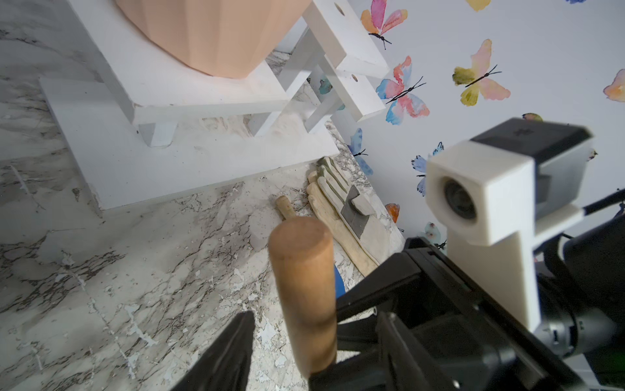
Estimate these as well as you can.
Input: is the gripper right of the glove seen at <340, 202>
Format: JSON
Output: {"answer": false}
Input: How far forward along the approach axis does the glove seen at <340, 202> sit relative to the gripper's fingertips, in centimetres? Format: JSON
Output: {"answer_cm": 36.9}
